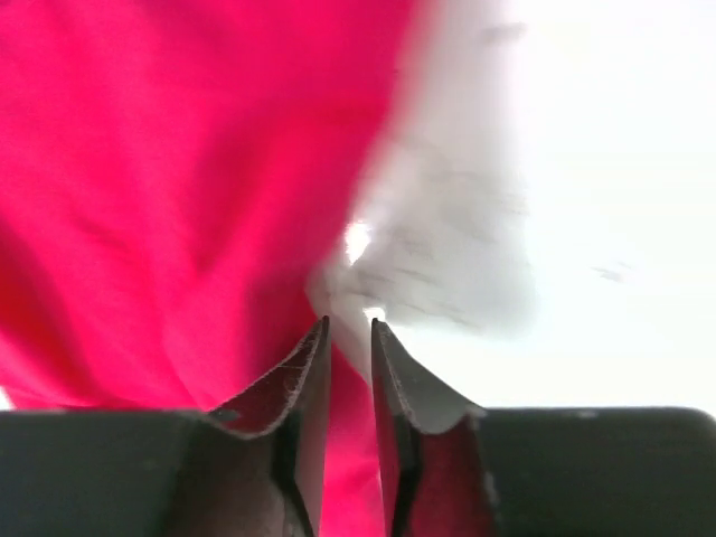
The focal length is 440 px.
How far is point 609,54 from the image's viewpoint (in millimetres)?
109

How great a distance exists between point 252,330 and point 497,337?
0.278 feet

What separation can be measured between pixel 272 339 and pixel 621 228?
0.383 ft

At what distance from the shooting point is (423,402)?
0.263 ft

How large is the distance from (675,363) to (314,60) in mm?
142

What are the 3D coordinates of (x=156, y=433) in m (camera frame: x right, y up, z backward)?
(-0.015, -0.012, -0.033)

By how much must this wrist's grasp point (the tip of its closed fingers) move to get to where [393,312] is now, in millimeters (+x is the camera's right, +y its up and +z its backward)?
(15, 5, -6)

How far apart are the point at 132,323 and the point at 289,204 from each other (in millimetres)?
86

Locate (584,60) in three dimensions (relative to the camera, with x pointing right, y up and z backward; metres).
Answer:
(0.058, 0.053, -0.110)

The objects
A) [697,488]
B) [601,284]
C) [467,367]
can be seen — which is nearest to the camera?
[697,488]

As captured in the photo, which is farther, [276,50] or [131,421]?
[276,50]

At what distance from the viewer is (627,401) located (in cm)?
14.5

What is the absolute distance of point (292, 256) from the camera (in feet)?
0.480

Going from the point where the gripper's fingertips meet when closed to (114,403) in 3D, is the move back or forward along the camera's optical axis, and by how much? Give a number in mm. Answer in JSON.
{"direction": "forward", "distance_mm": 39}

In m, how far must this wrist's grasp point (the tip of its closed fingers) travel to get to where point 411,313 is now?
0.022

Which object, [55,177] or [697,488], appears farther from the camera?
[55,177]

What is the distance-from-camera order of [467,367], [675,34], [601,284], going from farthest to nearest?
1. [467,367]
2. [601,284]
3. [675,34]

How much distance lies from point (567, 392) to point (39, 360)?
0.679 feet

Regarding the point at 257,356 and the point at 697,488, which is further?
the point at 257,356

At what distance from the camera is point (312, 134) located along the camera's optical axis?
0.129 metres

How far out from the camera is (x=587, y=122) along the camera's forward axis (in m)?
0.116

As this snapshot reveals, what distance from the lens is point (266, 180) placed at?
13.4cm

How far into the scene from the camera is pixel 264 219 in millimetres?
138

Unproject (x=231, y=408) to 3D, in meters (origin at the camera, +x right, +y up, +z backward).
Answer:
(-0.022, -0.025, -0.077)

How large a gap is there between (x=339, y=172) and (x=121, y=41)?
0.241ft

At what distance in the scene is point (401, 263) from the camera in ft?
0.481

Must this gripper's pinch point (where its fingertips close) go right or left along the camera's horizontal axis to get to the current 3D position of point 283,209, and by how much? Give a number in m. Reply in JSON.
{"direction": "left", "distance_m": 0.021}
